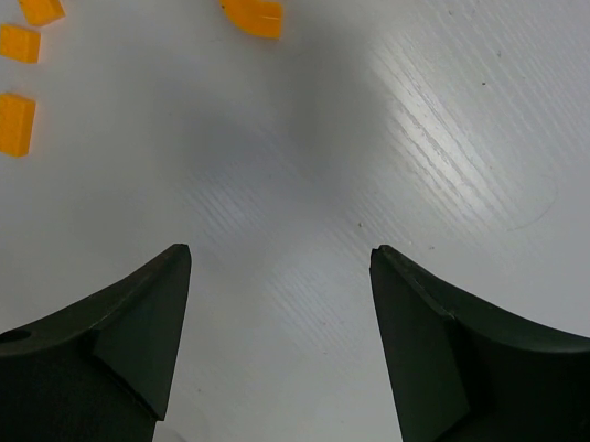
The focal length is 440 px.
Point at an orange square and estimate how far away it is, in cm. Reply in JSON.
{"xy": [20, 43], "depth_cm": 22.1}
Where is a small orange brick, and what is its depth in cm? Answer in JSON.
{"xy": [40, 2], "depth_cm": 21.4}
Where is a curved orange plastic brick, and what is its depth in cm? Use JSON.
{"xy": [258, 17], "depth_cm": 20.7}
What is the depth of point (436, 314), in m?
0.088
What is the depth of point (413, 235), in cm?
23.5
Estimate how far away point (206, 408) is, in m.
0.284
